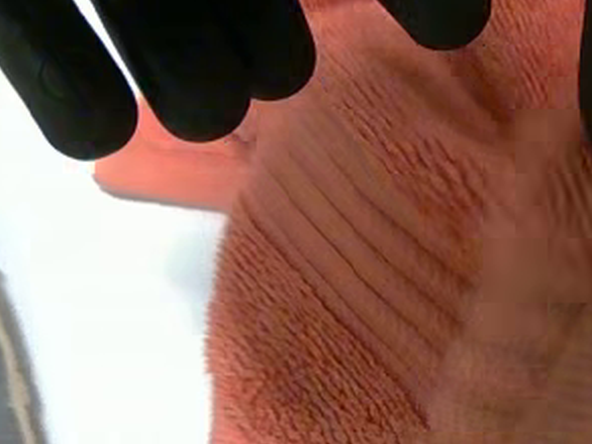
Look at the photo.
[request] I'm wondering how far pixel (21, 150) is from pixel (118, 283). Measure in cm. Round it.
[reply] Around 13 centimetres
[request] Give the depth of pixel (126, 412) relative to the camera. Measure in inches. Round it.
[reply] Around 9 inches
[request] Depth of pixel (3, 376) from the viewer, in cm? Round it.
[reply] Around 26 centimetres
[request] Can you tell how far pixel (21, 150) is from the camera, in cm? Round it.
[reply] Around 36 centimetres
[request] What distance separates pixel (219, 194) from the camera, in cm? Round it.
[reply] Around 25 centimetres
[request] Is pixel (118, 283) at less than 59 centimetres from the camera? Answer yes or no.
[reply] Yes
